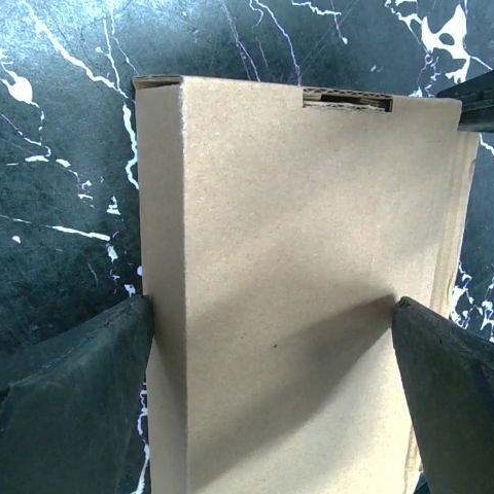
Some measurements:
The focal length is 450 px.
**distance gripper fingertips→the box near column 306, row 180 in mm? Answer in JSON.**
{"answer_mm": 50}

